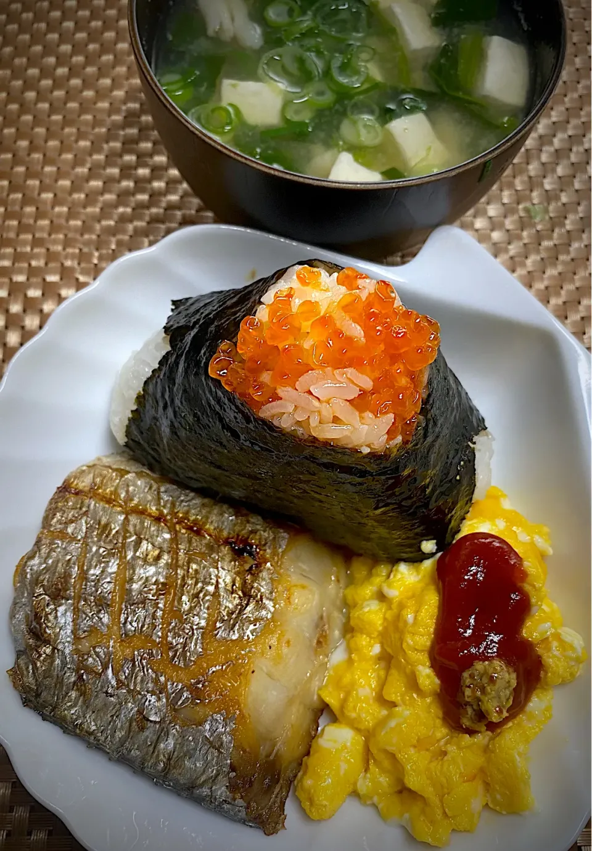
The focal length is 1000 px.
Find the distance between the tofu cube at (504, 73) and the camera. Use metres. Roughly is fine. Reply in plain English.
The tofu cube at (504, 73) appears at a camera distance of 0.25 m.

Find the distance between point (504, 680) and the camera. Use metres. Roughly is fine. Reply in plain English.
Point (504, 680) appears at a camera distance of 0.22 m.

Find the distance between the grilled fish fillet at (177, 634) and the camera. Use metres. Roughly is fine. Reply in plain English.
The grilled fish fillet at (177, 634) appears at a camera distance of 0.23 m.

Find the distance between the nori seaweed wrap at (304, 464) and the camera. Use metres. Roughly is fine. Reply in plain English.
The nori seaweed wrap at (304, 464) appears at a camera distance of 0.21 m.

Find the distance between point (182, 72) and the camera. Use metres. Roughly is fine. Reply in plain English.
Point (182, 72) appears at a camera distance of 0.25 m.

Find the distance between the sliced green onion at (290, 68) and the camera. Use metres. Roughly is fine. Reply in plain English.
The sliced green onion at (290, 68) appears at a camera distance of 0.25 m.

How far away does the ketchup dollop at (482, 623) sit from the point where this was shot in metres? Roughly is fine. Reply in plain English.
The ketchup dollop at (482, 623) lies at roughly 0.23 m from the camera.

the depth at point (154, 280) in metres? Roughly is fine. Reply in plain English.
In this image, the depth of point (154, 280) is roughly 0.26 m.

